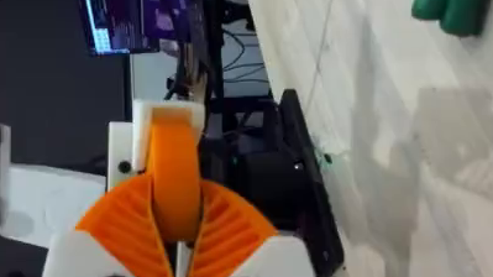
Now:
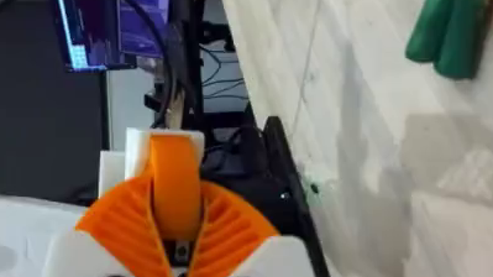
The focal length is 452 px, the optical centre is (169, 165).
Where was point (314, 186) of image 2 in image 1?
[327, 155]
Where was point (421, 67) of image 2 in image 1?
[427, 25]
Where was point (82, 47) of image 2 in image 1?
[105, 31]
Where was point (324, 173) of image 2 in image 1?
[337, 144]
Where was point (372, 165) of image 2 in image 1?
[382, 131]
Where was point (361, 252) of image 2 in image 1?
[371, 219]
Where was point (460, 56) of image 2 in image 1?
[465, 13]
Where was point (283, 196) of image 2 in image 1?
[297, 166]
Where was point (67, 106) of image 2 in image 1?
[91, 90]
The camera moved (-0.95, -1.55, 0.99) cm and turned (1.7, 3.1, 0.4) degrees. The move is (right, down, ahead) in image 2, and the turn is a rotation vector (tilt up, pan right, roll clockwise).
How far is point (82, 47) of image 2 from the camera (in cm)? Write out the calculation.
Same point in image 1: (105, 31)
Lens distortion: small
Corrected for the turn = (105, 31) rotated by (-1.7, -3.1, -0.4) degrees = (80, 45)
Disparity in x = 80 - 82 = -2 px, too small to triangulate
Depth: about 205.9 cm
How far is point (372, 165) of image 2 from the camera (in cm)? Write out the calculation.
Same point in image 1: (382, 131)
Lens distortion: small
Corrected for the turn = (382, 131) rotated by (-1.7, -3.1, -0.4) degrees = (352, 144)
Disparity in y = 144 - 165 = -21 px
Pixels from centre = 144 - 165 = -21 px
Depth = (focal length * move down - pixels from centre * move ahead) / disparity = (452 * (-1.55) - (-21) * 0.99) / (-21) = (-700.6 - (-20.79)) / (-21) = -679.81 / (-21) = 32.4 cm
